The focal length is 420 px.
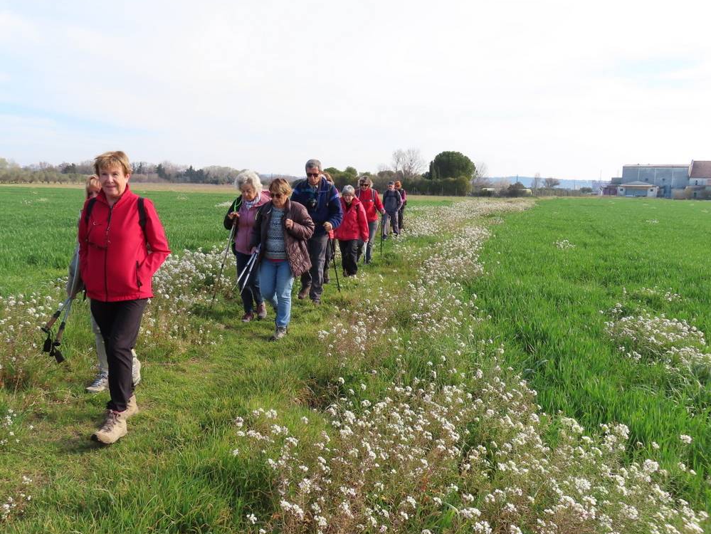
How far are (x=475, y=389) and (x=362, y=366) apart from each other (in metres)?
1.22

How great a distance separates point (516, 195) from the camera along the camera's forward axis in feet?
231

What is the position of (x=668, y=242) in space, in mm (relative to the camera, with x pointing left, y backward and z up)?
(-11032, -14966, 865)

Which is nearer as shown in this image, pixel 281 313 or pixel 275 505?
pixel 275 505

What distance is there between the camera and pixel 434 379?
14.4 feet

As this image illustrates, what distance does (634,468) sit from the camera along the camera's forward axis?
2.83m

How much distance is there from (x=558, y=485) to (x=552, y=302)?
4593 mm

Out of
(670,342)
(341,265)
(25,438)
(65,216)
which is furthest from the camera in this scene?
(65,216)

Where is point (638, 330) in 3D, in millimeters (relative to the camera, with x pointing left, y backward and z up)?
(-3638, -5458, -809)

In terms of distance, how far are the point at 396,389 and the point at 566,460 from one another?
1.38 m

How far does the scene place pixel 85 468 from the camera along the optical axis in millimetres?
3178

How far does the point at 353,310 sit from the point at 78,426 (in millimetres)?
4192

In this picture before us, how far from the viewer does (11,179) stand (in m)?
72.2

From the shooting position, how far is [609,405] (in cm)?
384

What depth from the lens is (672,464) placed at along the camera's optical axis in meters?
3.06

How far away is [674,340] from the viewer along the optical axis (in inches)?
201

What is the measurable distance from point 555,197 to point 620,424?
82.6m

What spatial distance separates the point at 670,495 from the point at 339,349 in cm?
310

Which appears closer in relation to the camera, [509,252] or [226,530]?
[226,530]

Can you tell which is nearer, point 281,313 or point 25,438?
point 25,438

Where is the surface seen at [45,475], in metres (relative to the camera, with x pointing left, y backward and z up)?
(2.29, -3.10, -1.54)

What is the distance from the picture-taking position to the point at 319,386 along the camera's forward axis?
4.47m

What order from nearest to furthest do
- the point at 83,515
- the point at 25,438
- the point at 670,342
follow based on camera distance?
the point at 83,515 < the point at 25,438 < the point at 670,342
